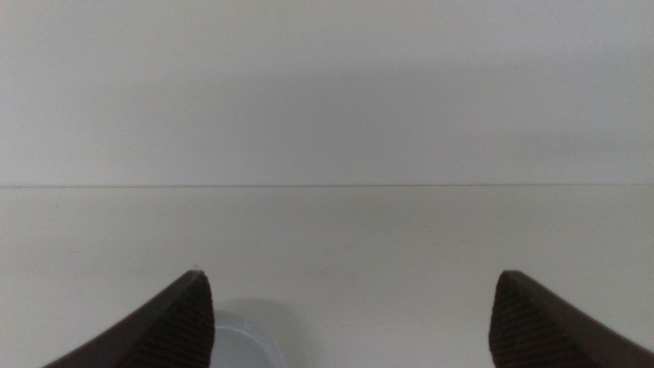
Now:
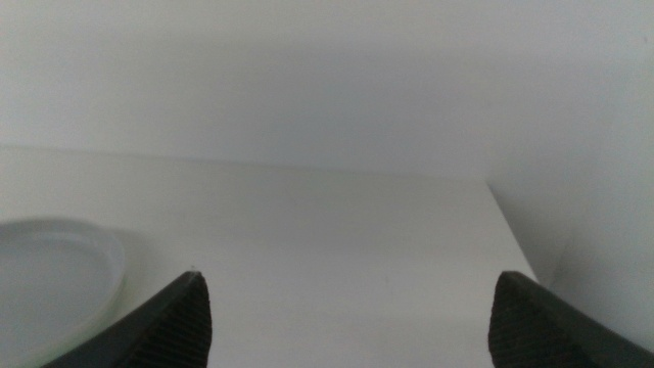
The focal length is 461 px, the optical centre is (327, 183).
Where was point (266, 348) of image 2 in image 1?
out of view
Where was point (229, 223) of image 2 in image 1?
[377, 300]
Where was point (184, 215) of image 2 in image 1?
[331, 292]
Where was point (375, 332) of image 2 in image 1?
out of view
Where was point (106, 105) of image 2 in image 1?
[235, 163]
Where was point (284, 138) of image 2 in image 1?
[417, 175]
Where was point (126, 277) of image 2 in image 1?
out of view
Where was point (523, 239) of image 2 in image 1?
out of view
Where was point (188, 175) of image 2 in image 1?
[325, 233]
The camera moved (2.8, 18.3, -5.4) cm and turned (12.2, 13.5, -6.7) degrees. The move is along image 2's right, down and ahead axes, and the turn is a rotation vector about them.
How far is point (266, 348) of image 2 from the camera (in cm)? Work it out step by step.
Match in image 1: out of view, so can't triangulate
Depth ≈ 36.2 cm
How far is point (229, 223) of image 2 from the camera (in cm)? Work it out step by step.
Match in image 1: (377, 300)
Lens distortion: small
With the camera's turn undone = (377, 300) rotated by (-12.2, -13.5, 6.7) degrees = (246, 413)
Disparity in y = 413 - 223 = 190 px
Pixels from centre = 413 - 183 = 230 px
Depth = (focal length * move down - pixels from centre * move ahead) / disparity = (461 * 18.3 - 230 * (-5.4)) / 190 = (8436.3 - (-1242)) / 190 = 9678.3 / 190 = 50.9 cm
